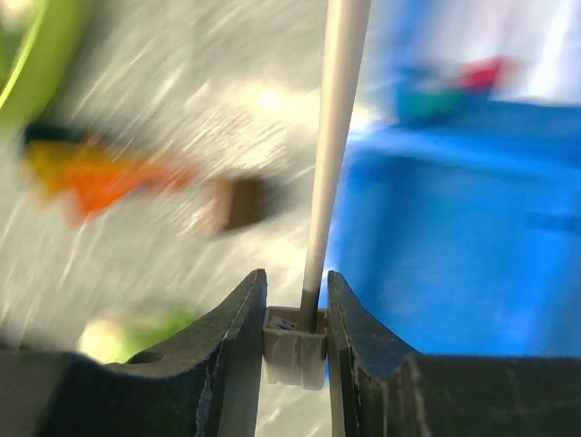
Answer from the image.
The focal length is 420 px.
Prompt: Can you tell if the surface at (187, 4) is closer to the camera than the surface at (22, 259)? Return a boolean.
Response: True

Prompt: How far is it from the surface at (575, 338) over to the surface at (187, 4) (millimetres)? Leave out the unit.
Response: 518

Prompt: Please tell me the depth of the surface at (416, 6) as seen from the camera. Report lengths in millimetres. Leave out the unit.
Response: 329

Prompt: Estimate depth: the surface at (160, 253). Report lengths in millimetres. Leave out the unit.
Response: 535

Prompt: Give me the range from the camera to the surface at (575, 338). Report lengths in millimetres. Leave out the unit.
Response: 349

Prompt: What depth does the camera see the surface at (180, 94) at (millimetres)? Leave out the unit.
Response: 492

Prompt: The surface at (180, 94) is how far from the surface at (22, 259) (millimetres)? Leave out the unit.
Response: 385

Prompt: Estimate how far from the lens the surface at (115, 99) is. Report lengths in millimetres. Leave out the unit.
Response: 534

